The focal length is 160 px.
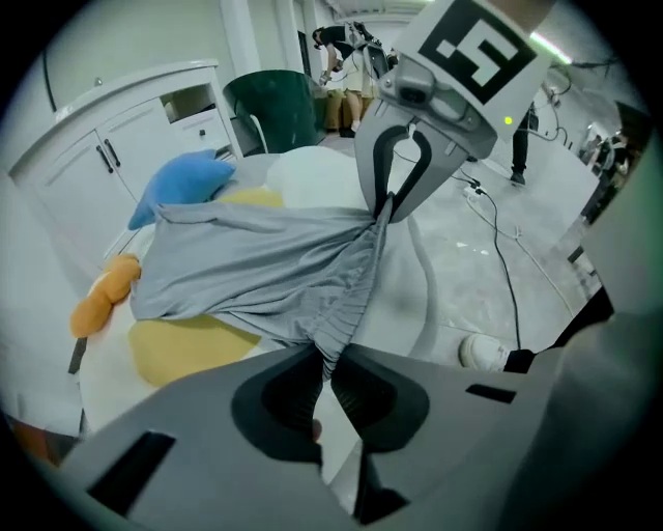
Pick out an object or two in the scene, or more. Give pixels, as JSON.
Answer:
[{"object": "soft blue toy", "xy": [181, 182]}]

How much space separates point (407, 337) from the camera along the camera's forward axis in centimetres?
14.0

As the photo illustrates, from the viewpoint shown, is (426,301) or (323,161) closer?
(426,301)

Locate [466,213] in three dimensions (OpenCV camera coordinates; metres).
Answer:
(0.614, -0.244, 0.545)

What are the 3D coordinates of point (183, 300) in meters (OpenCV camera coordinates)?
(-0.168, 0.038, 0.141)

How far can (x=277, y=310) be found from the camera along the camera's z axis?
0.13 meters

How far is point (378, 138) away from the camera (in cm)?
10.8

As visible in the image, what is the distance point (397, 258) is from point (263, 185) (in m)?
0.38

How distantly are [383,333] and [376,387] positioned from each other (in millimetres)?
87

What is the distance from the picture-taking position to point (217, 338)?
139 mm

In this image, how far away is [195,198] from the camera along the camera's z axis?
1.035ft

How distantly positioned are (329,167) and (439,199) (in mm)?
611

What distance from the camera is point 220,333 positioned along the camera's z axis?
0.14 meters

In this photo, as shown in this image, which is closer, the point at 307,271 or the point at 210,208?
the point at 307,271

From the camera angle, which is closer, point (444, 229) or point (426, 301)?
point (426, 301)

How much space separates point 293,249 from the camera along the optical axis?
16.9 cm

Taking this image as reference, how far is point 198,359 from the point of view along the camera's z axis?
0.13 metres

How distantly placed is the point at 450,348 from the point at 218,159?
4.053 ft
